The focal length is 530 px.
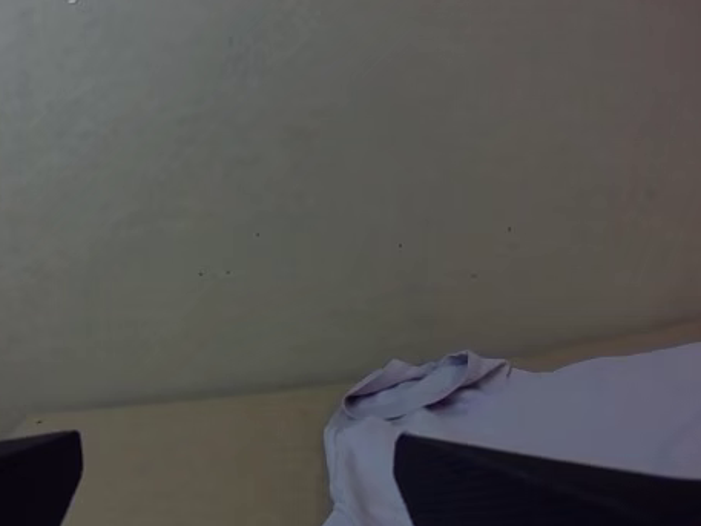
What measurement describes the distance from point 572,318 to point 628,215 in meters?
0.162

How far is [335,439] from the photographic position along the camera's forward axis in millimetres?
407

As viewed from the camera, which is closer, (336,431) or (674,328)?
(336,431)

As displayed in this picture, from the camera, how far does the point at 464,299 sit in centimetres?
61.2

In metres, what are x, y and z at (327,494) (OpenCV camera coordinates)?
(-0.011, 0.156, 0.336)

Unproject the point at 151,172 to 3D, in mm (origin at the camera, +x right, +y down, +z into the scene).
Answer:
(-204, -98, 522)

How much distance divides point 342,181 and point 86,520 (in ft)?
1.359

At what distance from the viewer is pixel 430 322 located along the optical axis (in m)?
0.607

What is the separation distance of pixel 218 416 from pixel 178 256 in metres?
0.178

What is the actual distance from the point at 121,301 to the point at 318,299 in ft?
0.701

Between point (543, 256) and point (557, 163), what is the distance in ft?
0.383

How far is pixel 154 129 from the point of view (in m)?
0.518

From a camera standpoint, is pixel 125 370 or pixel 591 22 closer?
pixel 125 370

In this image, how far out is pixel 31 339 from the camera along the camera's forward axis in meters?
0.513

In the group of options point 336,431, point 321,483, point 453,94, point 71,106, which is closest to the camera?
point 321,483

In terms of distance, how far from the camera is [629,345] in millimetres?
599

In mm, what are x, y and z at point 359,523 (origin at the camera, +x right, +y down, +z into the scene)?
(11, 151, 285)

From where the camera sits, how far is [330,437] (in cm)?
40.8

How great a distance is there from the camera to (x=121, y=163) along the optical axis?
514 mm

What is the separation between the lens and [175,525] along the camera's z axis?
0.293 m

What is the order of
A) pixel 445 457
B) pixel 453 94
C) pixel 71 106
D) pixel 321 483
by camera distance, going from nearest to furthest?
pixel 445 457, pixel 321 483, pixel 71 106, pixel 453 94

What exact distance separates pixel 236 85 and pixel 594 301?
1.680ft
